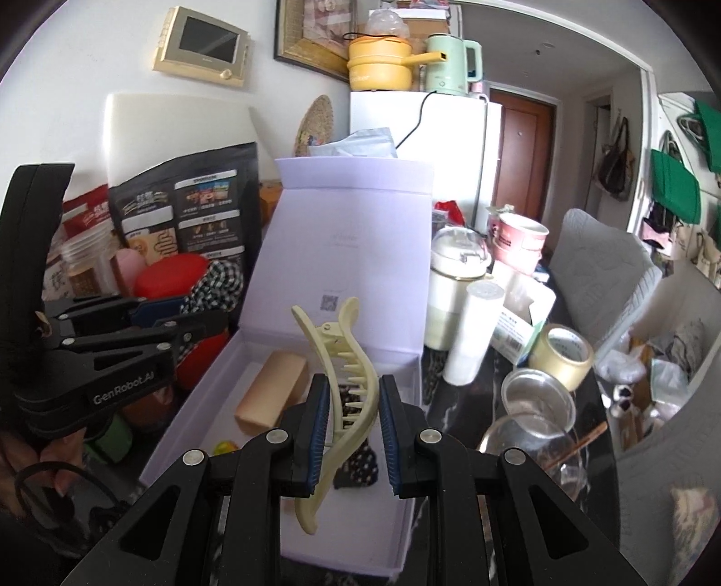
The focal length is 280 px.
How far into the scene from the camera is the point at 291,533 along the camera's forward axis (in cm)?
16.8

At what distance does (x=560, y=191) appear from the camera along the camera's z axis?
98.17 inches

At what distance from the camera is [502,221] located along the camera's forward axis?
379 mm

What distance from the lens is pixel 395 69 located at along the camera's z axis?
0.690 metres

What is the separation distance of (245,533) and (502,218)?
0.454m

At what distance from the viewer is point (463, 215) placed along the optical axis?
871 mm

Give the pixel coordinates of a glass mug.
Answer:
(532, 439)

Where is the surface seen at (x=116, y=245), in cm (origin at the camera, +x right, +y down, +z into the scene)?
(-34.9, -7.5, 28.4)

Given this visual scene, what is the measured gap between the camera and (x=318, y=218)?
36.9 cm

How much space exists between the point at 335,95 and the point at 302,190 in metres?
0.742

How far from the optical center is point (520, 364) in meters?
0.357

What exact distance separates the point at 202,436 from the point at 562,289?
0.793 metres

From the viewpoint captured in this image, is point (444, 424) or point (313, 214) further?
point (313, 214)

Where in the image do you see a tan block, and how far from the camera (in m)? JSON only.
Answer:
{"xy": [274, 393], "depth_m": 0.261}

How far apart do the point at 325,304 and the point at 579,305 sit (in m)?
0.566

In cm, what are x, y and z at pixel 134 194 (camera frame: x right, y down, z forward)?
(-30.5, -14.1, 27.1)

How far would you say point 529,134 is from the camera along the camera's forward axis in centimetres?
265.8

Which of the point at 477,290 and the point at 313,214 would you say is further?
the point at 313,214

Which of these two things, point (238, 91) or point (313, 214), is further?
point (238, 91)
